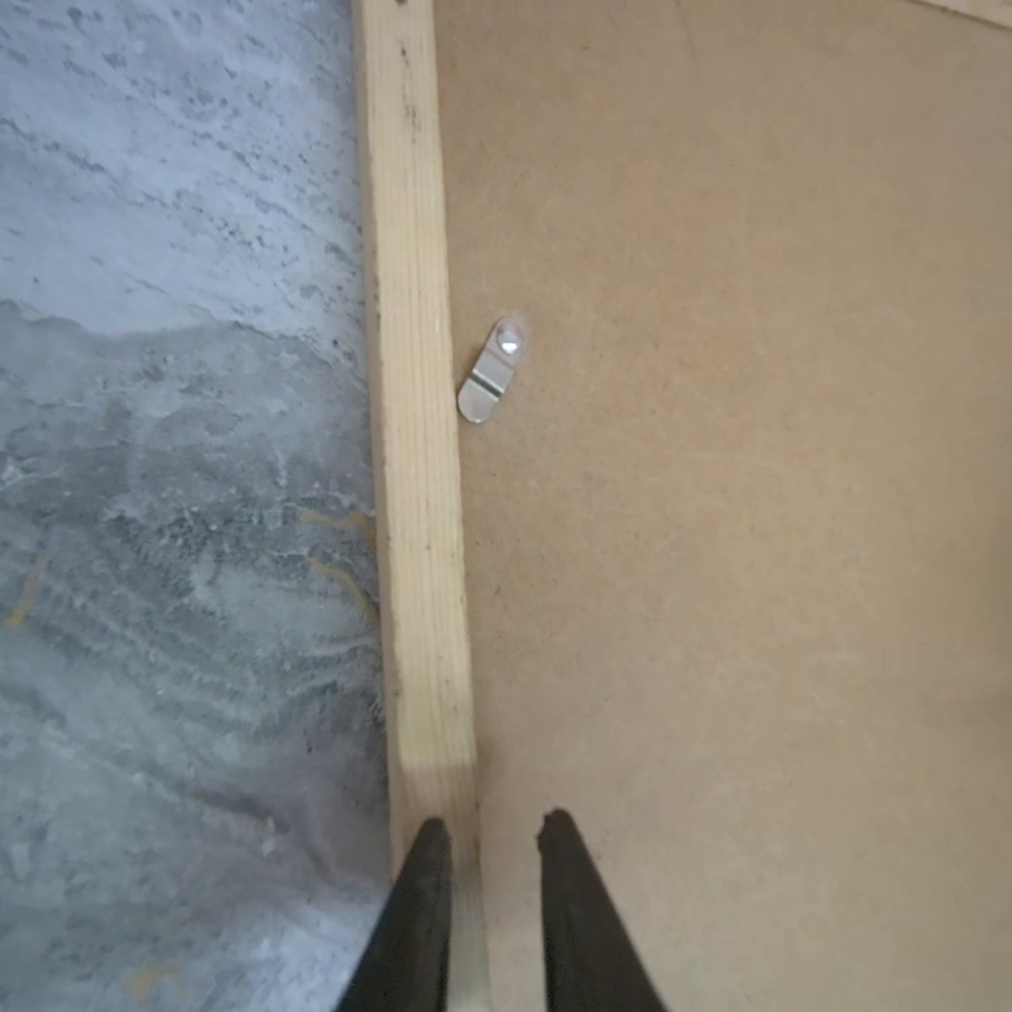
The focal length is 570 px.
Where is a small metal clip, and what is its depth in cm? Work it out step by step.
Pixel: (487, 384)
Opposite edges: (467, 420), (522, 317)
Apparent size = √((522 - 467)² + (420 - 317)²) = 117 px
Actual size ≈ 2.5 cm
Distance = focal length · actual size / apparent size = 570 · 2.5 / 117 = 12.2 cm
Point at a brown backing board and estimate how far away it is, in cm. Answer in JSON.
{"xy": [885, 620], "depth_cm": 14.6}
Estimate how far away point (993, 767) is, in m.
0.15
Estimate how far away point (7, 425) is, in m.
0.10
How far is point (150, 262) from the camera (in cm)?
11.2
